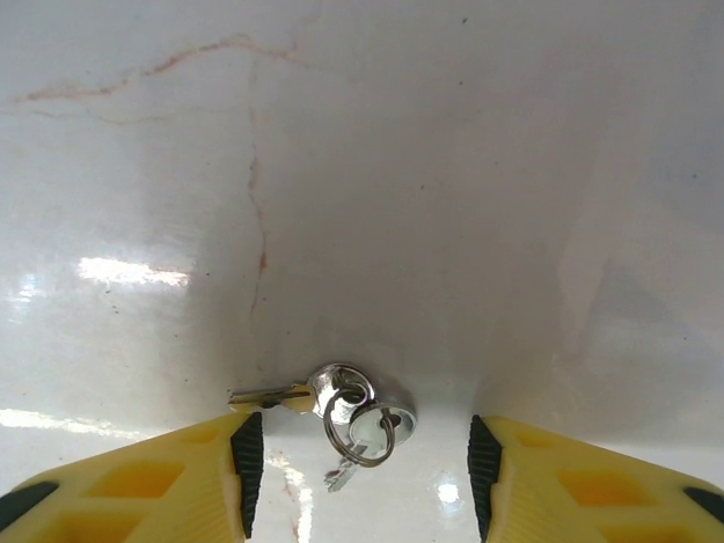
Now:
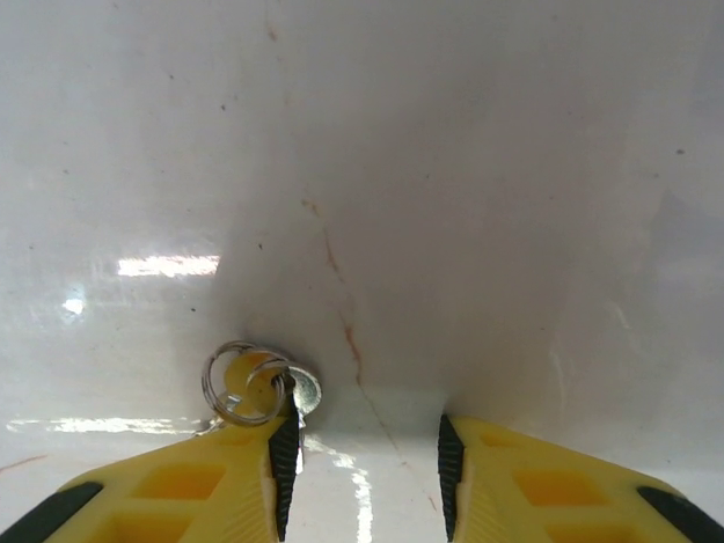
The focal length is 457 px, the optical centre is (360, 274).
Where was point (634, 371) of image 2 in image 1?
out of view
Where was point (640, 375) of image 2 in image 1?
out of view
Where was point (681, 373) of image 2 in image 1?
out of view
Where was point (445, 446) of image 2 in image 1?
on the gripper
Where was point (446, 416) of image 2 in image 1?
on the gripper
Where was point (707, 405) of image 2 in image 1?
out of view
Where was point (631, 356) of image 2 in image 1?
out of view
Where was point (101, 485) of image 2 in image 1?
on the gripper
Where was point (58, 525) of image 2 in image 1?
on the gripper
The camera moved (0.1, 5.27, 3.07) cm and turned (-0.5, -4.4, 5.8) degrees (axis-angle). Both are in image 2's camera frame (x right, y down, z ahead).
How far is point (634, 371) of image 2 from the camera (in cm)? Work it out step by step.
Match in image 1: out of view, so can't triangulate
Depth ≈ 8.3 cm
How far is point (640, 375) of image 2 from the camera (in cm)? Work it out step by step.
Match in image 1: out of view, so can't triangulate
Depth ≈ 8.3 cm
